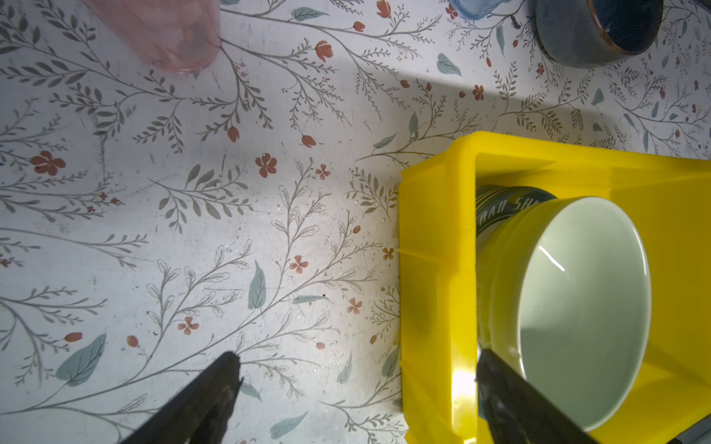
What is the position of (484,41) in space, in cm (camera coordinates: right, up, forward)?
(14.2, 18.7, 27.5)

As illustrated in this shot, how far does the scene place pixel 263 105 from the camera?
197mm

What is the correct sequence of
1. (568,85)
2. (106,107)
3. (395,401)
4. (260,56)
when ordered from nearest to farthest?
(106,107) → (260,56) → (395,401) → (568,85)

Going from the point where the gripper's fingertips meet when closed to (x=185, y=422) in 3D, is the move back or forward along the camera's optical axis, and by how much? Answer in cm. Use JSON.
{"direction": "back", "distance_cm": 2.7}

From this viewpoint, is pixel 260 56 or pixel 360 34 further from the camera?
pixel 360 34

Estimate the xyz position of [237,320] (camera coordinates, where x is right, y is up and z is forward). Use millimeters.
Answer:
(-91, -71, 192)

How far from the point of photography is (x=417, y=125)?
246mm

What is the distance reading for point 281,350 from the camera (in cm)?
20.3

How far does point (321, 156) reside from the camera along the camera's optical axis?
213mm

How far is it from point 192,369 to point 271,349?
0.06 meters

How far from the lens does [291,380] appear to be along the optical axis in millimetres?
207

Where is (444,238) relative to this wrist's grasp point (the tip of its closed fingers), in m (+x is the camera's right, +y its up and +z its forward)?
(0.057, 0.041, 0.063)

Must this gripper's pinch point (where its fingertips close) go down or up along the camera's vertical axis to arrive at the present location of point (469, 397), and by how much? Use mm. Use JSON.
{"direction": "down", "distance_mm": 45}

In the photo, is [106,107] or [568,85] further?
[568,85]

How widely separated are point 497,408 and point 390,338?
6.46 inches

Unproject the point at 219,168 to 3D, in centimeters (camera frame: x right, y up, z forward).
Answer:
(-10.2, 3.8, 18.7)

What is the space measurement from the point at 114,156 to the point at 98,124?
2.1 cm

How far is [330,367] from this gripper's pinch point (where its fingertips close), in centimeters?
14.3

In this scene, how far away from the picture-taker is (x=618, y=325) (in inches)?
7.95

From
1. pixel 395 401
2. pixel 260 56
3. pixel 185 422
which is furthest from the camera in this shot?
pixel 395 401

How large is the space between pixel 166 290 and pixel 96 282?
0.127 ft

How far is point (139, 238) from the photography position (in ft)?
0.56

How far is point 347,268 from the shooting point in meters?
0.22

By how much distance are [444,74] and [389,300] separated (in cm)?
22.1

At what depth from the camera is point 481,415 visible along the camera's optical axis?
0.20 meters

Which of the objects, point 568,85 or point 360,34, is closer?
point 360,34

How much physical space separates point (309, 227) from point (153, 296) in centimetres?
11.7
